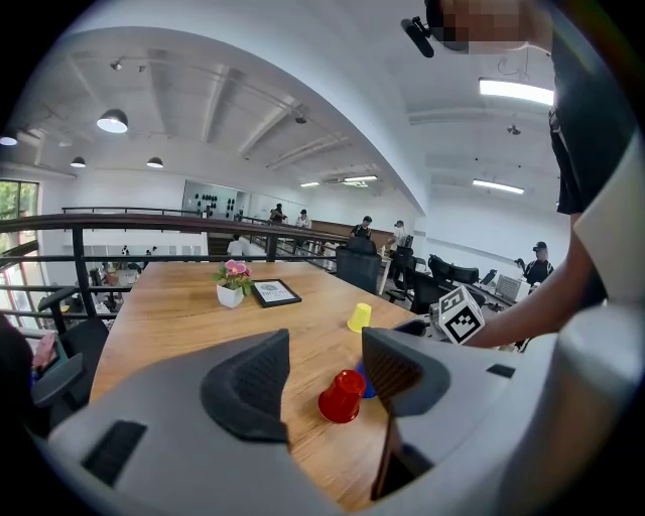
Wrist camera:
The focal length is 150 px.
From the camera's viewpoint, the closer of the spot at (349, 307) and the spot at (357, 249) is the spot at (349, 307).
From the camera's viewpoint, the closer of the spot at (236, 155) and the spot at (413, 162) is the spot at (413, 162).
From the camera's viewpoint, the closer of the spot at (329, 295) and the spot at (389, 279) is the spot at (329, 295).
